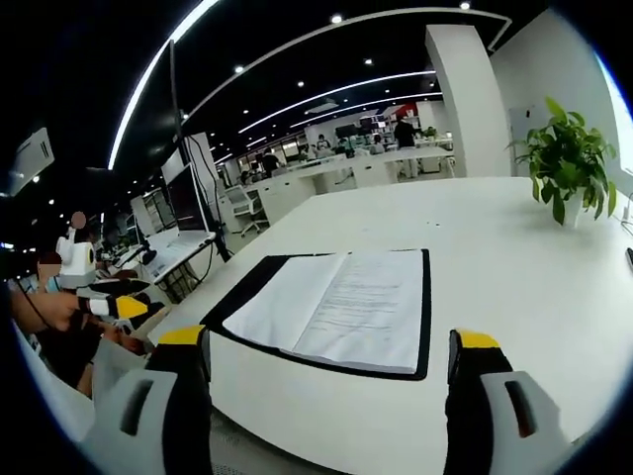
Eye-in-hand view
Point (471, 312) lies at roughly 259 millimetres from the camera.
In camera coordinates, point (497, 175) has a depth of 1956 millimetres.
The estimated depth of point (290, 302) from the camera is 412 millimetres.
